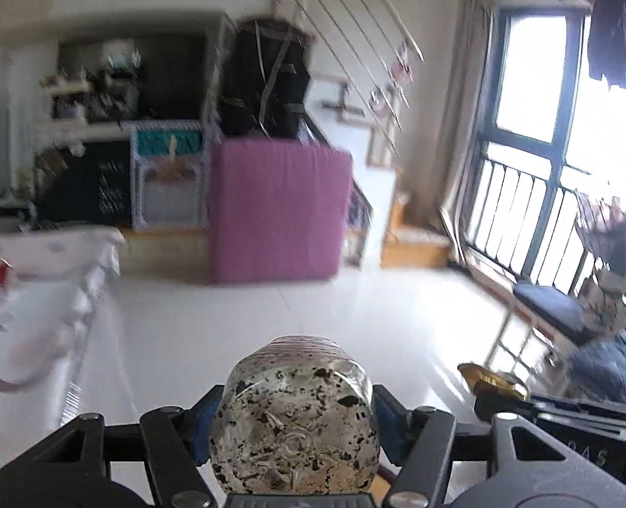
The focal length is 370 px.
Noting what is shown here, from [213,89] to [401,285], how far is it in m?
1.59

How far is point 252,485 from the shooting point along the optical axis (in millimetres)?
98

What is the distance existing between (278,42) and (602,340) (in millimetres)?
1973

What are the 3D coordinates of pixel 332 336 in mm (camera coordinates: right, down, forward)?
(90, 375, 1660)

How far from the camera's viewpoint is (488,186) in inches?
99.39

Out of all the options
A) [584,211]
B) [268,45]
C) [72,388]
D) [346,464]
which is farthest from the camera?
[268,45]

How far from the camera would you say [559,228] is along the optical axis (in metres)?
1.98

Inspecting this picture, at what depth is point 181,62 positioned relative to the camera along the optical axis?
1967 mm

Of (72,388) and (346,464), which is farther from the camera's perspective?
(72,388)

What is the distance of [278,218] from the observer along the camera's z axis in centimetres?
188.8

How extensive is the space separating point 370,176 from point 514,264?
1190 millimetres

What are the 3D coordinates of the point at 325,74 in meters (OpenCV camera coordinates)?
(0.075, -1.000, 1.874)

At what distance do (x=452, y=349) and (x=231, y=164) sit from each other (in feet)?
4.62

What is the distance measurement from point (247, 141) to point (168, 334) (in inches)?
38.62

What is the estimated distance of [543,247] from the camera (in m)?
2.10

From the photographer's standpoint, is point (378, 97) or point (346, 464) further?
point (378, 97)

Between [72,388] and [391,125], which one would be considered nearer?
[72,388]

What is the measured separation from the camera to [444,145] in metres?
2.67

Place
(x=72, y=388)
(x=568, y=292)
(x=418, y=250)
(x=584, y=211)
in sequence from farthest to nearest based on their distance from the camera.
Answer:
(x=418, y=250), (x=568, y=292), (x=584, y=211), (x=72, y=388)

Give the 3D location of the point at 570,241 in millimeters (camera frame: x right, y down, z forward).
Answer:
(1599, -139, 1894)

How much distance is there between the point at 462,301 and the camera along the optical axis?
2213mm

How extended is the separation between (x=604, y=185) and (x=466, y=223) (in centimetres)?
157.3

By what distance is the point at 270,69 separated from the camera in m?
1.72
